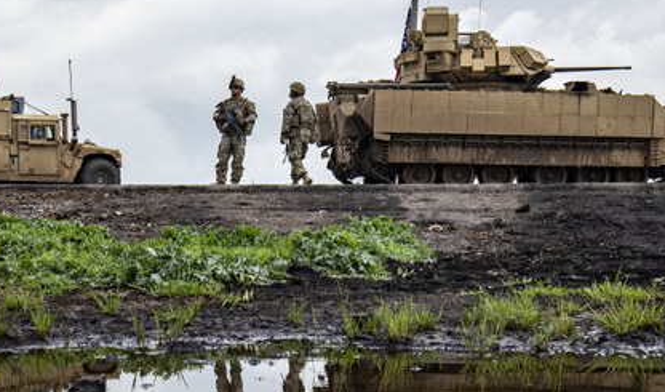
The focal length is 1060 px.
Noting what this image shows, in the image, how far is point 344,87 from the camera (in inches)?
1015

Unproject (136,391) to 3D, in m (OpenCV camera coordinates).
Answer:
(-1.04, 1.04, 5.58)

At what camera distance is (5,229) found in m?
12.1

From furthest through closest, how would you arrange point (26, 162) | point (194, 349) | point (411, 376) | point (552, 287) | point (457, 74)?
point (457, 74) > point (26, 162) > point (552, 287) > point (194, 349) > point (411, 376)

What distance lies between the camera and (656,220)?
1441 cm

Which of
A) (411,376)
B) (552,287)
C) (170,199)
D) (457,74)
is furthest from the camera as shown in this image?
(457,74)

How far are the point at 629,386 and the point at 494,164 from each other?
19.5 metres

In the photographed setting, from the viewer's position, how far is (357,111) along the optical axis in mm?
24763

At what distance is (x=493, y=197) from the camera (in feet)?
52.9

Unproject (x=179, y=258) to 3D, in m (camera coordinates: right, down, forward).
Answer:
(-1.42, 0.58, 9.77)

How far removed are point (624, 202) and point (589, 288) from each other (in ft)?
22.3

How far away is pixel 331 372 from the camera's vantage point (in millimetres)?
6263

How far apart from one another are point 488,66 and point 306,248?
51.4 feet

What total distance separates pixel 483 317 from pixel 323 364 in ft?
5.51

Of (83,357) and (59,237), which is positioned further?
(59,237)

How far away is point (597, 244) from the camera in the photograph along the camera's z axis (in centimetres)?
1287

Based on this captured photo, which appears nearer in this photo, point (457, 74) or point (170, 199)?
point (170, 199)

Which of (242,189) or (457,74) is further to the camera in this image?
(457,74)

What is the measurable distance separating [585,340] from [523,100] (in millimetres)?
17947

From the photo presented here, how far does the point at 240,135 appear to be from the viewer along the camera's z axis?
1945cm

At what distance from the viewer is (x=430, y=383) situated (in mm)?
5877

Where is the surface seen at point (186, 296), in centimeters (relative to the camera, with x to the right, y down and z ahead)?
(-126, 86, 902)

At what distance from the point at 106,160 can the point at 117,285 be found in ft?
43.7
